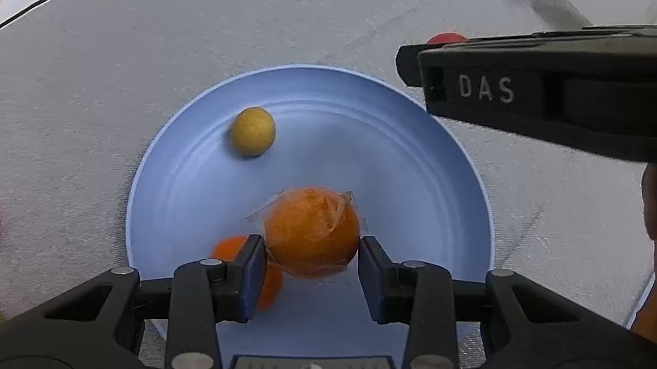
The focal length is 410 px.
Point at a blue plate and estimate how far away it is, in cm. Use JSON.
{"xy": [348, 133], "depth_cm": 26.0}
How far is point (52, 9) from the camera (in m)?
0.284
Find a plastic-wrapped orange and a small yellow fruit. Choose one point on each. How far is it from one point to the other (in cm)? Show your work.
Plastic-wrapped orange: at (312, 226), depth ≈ 14.0 cm
Small yellow fruit: at (254, 130), depth ≈ 23.3 cm
Gap in the image plane ≈ 5.0 cm
Depth gap = 23.3 - 14.0 = 9.3 cm
Distance = √(gap in the image plane² + depth gap²) = √(5.0² + 9.3²) = 10.6 cm
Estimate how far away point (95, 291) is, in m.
0.080
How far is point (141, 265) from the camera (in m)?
0.182
